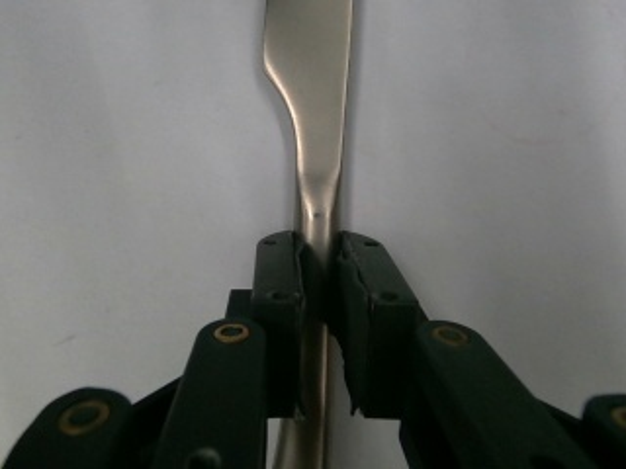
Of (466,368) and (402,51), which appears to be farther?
(402,51)

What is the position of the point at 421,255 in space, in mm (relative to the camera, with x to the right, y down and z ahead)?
(27, 5, 112)

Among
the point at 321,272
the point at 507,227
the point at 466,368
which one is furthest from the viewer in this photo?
the point at 507,227

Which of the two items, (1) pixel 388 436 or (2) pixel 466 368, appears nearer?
(2) pixel 466 368

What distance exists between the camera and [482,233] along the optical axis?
0.368ft

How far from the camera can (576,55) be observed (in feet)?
0.364

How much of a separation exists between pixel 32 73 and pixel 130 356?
0.080m

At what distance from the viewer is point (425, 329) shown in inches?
2.87

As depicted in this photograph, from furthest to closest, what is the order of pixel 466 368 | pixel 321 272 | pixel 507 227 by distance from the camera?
pixel 507 227 > pixel 321 272 > pixel 466 368

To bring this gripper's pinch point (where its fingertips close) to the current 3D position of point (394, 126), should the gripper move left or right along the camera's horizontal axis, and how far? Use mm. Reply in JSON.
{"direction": "right", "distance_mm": 22}

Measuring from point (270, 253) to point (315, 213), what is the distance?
13 millimetres

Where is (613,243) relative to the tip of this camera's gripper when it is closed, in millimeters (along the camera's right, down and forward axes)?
(77, -4, 1)

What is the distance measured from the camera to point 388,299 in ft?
0.243

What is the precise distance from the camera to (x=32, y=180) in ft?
0.349

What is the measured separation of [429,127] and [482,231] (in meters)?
0.030

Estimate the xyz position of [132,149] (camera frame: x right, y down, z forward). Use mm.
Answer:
(-47, -22, 107)

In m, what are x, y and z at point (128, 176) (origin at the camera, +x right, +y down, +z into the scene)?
(-0.048, -0.015, 0.107)

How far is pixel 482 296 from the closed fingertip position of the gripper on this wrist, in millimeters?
46

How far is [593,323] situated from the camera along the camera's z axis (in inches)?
4.52

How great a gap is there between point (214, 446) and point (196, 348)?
0.018m

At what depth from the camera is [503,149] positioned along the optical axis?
11.1cm

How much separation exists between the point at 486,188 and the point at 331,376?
2.40 inches

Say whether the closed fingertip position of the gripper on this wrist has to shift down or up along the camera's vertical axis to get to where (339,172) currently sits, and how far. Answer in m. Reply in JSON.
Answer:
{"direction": "up", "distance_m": 0.019}

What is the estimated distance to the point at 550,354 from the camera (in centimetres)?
11.5

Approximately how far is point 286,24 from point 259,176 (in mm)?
37

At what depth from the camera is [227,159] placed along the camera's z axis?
10.8 centimetres

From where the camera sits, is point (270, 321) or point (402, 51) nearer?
point (270, 321)
